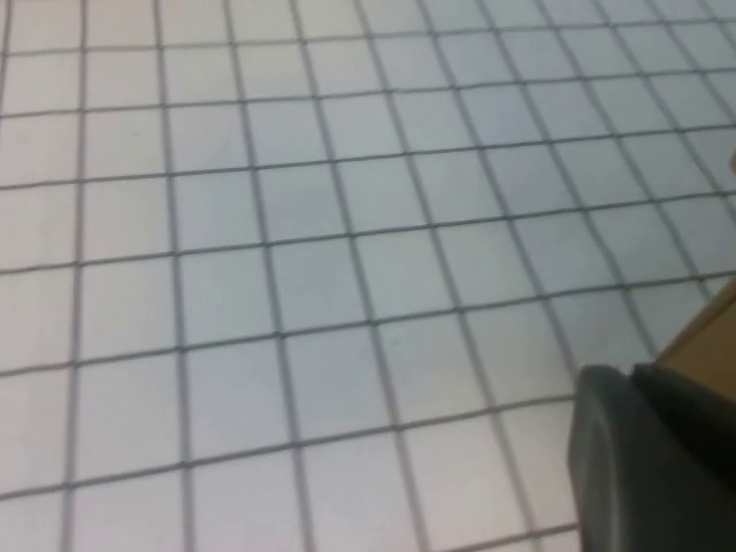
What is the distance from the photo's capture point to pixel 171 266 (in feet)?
1.059

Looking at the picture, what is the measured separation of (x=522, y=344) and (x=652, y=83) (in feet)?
0.765

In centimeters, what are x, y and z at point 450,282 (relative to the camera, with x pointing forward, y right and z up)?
(33.5, 4.4, 0.1)

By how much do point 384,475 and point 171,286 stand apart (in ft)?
0.419

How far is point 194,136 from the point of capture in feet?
1.234

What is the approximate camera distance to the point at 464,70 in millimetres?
436

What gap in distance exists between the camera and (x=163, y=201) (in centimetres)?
34.6

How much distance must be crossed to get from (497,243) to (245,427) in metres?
0.158

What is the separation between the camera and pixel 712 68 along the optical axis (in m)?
0.465

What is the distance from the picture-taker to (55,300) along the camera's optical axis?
12.02 inches

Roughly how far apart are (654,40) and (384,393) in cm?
34.0

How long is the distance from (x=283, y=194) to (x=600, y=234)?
166 mm

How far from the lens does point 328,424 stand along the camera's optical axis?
0.929ft

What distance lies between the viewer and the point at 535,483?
277 millimetres

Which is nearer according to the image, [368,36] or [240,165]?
[240,165]

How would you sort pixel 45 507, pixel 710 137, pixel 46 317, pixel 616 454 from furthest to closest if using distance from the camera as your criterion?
pixel 710 137 → pixel 46 317 → pixel 45 507 → pixel 616 454

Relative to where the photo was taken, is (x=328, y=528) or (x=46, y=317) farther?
(x=46, y=317)

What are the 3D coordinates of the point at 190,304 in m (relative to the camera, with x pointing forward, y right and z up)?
(0.311, -0.075, -0.009)

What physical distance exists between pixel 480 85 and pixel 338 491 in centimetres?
27.2

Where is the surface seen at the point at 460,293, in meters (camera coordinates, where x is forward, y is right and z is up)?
(0.331, 0.049, -0.005)

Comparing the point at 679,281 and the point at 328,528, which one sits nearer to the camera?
the point at 328,528

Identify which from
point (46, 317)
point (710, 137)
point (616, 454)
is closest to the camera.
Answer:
point (616, 454)

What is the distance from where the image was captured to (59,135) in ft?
1.200
